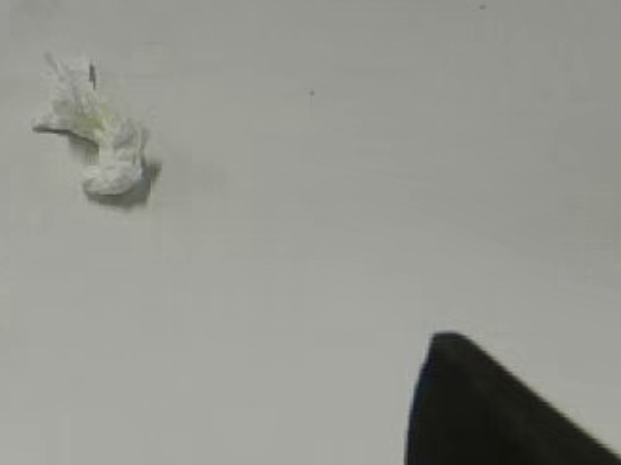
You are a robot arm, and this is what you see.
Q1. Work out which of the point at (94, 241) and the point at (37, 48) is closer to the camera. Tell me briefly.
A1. The point at (94, 241) is in front.

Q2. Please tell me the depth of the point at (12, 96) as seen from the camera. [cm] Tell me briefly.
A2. It's 43.9cm away.

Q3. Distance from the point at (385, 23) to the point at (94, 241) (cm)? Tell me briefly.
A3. Estimated: 20.9cm.

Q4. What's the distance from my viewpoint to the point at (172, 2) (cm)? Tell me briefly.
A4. About 49.6cm.

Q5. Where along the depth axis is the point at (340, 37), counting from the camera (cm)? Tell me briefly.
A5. It's 49.7cm away.

